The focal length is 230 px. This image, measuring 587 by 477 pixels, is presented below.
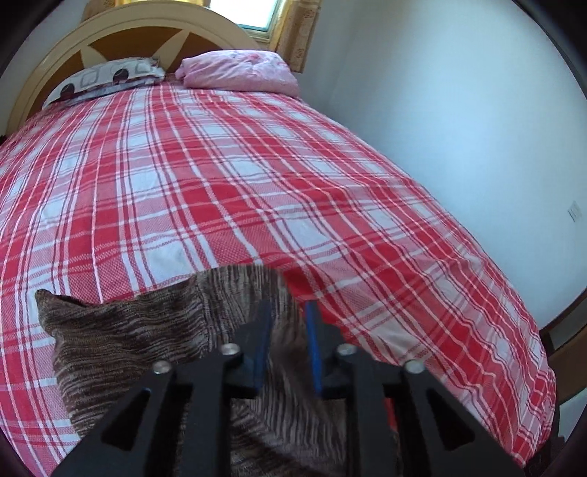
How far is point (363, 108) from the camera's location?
144.2 centimetres

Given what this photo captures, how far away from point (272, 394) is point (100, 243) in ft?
0.765

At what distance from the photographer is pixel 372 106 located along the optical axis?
1367mm

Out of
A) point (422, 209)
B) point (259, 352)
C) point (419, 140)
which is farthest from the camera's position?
point (419, 140)

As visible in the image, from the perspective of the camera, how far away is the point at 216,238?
23.5 centimetres

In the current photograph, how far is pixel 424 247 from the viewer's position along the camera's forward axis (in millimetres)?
347

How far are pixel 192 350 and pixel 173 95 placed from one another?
833 mm

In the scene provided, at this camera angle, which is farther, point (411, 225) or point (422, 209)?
point (422, 209)

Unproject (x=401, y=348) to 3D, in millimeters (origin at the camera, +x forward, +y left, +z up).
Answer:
(201, -122, -105)

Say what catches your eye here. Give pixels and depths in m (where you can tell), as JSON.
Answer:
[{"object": "patterned pillow", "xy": [106, 79]}, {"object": "white wall", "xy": [459, 128], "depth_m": 0.907}, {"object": "knit cloth", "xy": [147, 330]}, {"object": "pink pillow", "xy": [239, 70], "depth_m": 0.759}]

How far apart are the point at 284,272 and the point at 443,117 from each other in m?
1.496

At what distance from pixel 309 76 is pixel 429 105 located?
0.950 m

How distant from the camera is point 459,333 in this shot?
8.98 inches

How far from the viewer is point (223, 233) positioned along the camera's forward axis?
242mm

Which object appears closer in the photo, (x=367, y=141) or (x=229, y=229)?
(x=229, y=229)

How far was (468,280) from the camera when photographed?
318 millimetres

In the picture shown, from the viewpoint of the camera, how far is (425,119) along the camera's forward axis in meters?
1.078

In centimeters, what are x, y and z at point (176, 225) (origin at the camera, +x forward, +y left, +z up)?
(23.3, 12.5, 2.7)
